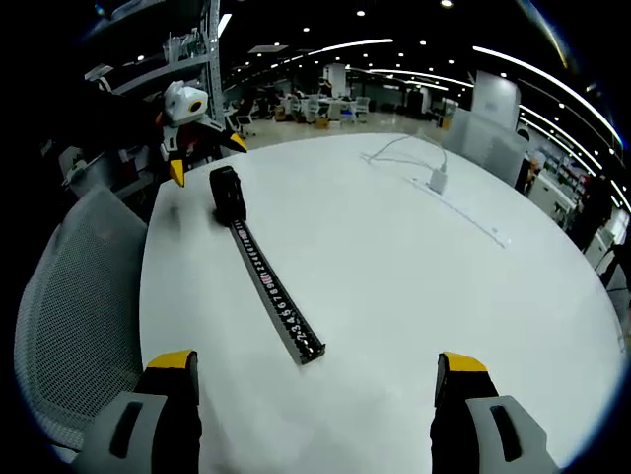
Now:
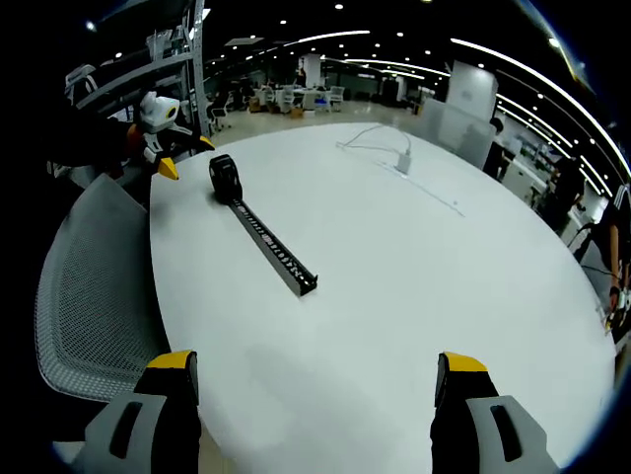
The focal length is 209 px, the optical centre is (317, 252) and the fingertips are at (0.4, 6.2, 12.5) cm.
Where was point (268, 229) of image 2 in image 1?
[266, 259]
